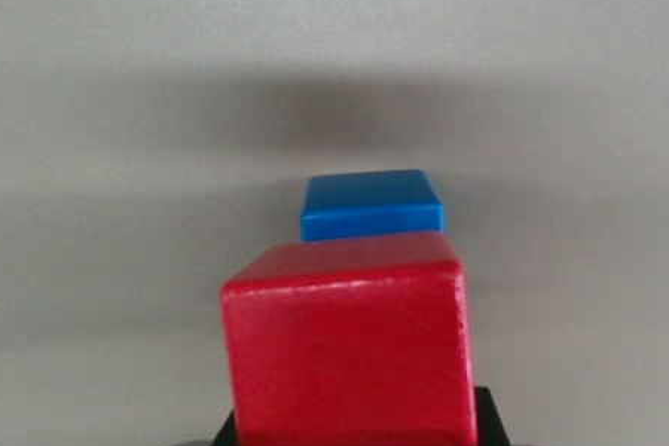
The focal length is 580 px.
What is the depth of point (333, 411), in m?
0.120
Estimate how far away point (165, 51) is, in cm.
21.9
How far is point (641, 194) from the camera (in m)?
0.258
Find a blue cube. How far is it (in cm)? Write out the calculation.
Position in the image: (369, 202)
Endpoints: (302, 209), (437, 199)
Size in the image = sqrt((437 - 302)^2 + (209 - 199)^2) = 135 px
Actual size: about 4.7 cm
Depth = focal length * actual size / size in the image = 580 * 4.7 / 135 = 20.2 cm
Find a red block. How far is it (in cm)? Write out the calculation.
Position in the image: (350, 341)
Endpoints: (232, 382), (469, 356)
Size in the image = sqrt((469 - 232)^2 + (382 - 356)^2) = 238 px
Actual size: about 5.0 cm
Depth = focal length * actual size / size in the image = 580 * 5.0 / 238 = 12.2 cm
